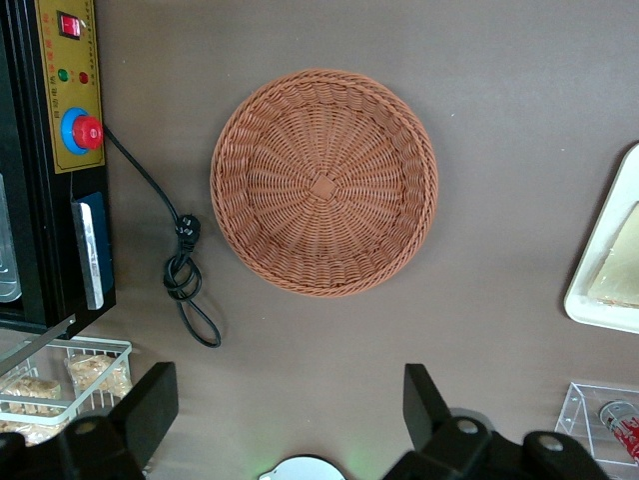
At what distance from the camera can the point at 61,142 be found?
1.530 ft

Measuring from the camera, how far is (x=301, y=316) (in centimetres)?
61.8

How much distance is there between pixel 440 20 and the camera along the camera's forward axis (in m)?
0.470

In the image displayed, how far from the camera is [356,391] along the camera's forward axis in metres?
0.653

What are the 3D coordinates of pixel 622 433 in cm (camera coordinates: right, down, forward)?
(44.2, 27.7, 56.9)

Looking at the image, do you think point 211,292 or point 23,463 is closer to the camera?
point 23,463

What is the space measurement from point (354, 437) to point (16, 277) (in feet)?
1.898

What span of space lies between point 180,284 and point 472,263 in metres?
0.451

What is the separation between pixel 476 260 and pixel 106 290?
0.547m

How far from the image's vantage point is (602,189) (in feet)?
1.682

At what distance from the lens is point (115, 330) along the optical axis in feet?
2.175

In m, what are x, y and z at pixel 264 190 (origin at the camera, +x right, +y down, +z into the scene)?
(-0.082, -0.077, 0.546)

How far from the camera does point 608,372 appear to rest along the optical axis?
59.4 cm

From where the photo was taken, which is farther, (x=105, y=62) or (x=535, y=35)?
(x=105, y=62)

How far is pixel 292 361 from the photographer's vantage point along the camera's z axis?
647 mm

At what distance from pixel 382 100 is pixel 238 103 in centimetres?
20.1

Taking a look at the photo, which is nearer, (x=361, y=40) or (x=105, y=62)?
(x=361, y=40)
